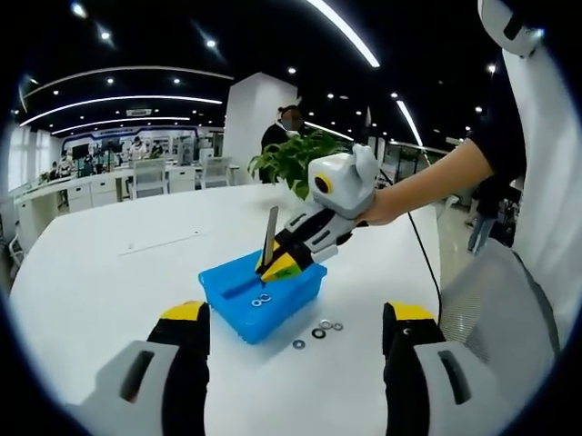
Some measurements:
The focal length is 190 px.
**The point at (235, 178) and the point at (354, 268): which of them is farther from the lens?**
The point at (235, 178).

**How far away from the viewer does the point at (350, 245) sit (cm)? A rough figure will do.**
~51 cm.

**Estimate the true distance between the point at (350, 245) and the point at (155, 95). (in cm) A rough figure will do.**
~540 cm.

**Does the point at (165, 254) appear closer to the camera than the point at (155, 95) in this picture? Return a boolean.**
True

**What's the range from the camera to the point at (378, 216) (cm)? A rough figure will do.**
~25 cm.

